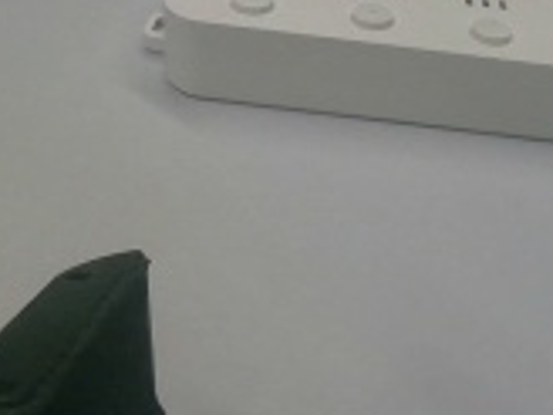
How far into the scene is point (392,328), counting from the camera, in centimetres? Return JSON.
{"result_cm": 19.7}
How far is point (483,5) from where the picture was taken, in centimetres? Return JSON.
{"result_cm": 26.7}
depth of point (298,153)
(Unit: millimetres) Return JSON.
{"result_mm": 248}
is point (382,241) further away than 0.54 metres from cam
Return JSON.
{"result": false}
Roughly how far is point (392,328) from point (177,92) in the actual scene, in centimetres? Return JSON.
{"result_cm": 12.3}
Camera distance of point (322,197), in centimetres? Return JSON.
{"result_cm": 23.3}
